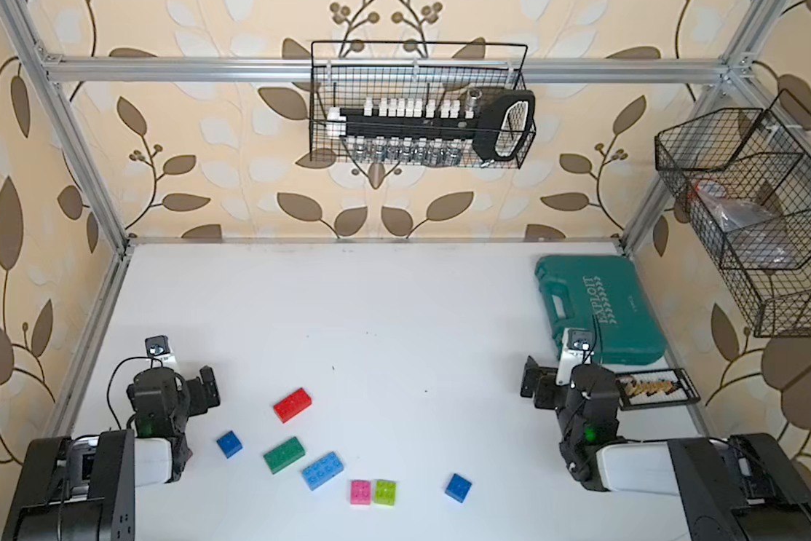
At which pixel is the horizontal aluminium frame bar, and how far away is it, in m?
(44, 71), 0.934 m
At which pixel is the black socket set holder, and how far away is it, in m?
(493, 124), 0.849 m
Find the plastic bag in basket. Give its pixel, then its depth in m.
(755, 235), 0.713 m
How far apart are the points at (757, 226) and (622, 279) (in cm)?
39.2
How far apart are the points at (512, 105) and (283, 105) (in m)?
0.410
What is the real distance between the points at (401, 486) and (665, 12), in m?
0.885
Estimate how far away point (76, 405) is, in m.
0.996
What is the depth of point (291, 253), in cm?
121.2
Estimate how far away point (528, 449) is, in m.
0.913
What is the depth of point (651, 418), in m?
0.950
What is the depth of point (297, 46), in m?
0.920
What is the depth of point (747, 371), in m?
0.921
